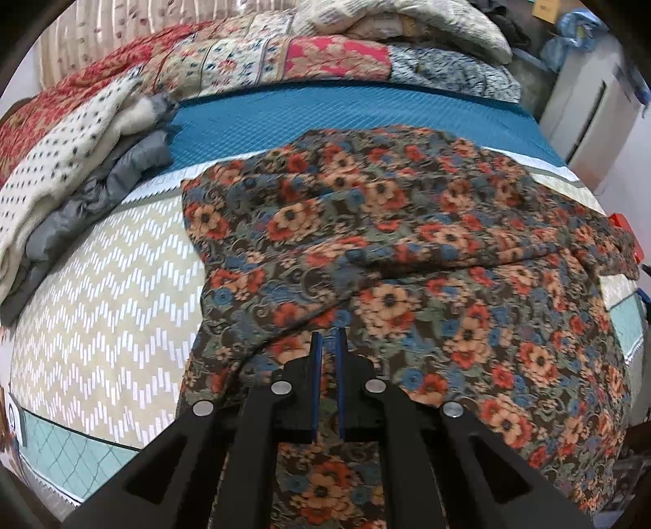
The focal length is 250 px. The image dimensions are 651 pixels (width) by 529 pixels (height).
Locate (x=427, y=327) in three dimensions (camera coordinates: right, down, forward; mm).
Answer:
(72, 37, 163)

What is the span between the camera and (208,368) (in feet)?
0.47

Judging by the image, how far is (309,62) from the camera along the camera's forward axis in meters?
0.38

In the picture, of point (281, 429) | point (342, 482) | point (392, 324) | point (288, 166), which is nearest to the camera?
point (281, 429)

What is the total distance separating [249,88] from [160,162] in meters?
0.28

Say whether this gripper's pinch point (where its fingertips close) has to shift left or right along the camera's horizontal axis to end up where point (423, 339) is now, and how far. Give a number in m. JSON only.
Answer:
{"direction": "right", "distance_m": 0.068}

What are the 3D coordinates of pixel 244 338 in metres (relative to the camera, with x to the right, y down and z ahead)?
(-0.053, 0.042, 0.154)

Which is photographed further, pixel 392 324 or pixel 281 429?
pixel 392 324

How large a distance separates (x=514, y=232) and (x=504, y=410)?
6.83 inches

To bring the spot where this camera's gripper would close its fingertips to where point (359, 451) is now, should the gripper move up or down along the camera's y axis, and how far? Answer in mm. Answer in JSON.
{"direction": "down", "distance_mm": 73}

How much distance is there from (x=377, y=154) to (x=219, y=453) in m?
0.29

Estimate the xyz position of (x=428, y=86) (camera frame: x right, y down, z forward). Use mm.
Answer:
(246, -446, 434)

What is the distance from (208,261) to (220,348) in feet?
0.28

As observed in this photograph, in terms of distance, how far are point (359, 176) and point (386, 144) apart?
72 mm

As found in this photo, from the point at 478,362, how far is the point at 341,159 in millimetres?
231

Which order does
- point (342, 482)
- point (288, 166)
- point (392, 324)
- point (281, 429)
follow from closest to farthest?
point (281, 429), point (342, 482), point (392, 324), point (288, 166)

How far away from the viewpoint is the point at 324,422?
0.13m

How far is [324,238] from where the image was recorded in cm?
21.0

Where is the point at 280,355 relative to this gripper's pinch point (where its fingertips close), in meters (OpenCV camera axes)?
(-0.029, 0.019, 0.028)

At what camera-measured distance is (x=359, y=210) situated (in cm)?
21.4

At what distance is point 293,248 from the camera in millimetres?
205

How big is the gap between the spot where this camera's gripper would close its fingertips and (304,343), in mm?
36

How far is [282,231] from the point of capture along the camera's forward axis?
21.2 cm

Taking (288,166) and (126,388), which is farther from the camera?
(288,166)

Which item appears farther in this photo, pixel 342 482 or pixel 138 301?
pixel 138 301

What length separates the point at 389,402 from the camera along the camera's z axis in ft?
0.23

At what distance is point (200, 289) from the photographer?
0.20 m
